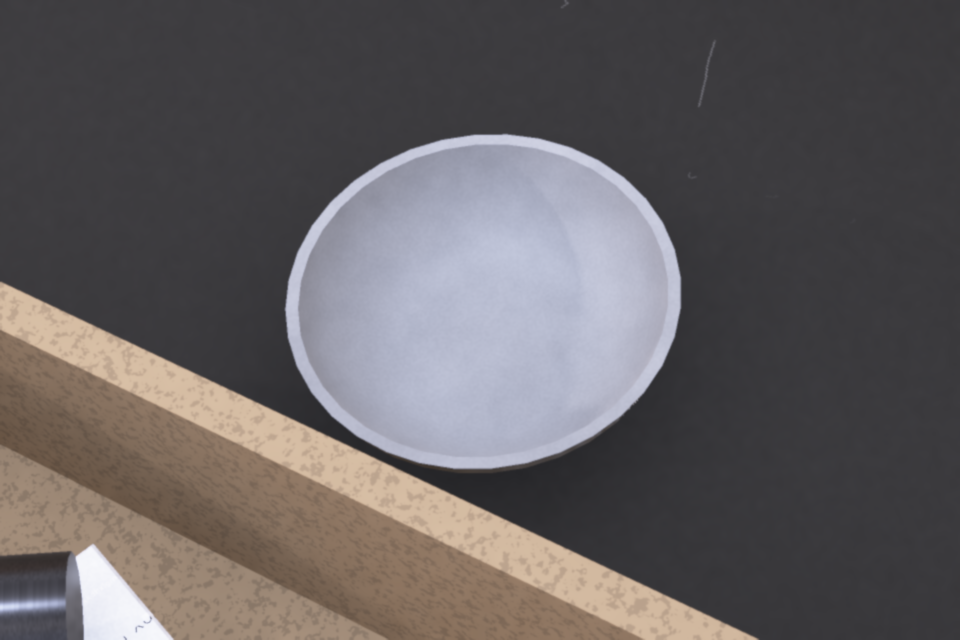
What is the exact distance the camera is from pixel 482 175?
0.55 m

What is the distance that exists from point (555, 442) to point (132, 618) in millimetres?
105

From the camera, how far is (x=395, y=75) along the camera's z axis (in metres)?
0.59

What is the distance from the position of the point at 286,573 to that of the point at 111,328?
9.3cm

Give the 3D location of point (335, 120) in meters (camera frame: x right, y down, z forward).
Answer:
(-0.039, -0.054, 0.581)

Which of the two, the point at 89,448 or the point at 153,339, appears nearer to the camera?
the point at 89,448

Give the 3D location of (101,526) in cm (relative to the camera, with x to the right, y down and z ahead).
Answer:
(-9.1, 5.0, 51.8)

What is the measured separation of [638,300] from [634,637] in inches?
5.12

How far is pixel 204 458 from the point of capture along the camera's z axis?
1.515 feet

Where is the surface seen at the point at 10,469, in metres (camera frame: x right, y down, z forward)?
(-0.115, 0.037, 0.529)

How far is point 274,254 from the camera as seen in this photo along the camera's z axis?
0.56 meters

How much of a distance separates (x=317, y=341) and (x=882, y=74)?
17.1 cm

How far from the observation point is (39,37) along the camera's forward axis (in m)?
0.61

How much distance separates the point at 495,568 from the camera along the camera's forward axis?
16.70 inches

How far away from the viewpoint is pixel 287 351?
54.4 centimetres

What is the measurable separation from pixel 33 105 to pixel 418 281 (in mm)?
127

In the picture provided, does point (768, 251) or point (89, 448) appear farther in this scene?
point (768, 251)

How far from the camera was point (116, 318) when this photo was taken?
1.815 ft

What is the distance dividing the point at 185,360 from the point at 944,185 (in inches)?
7.84

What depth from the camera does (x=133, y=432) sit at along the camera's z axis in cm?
47.3

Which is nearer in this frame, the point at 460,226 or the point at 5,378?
the point at 5,378
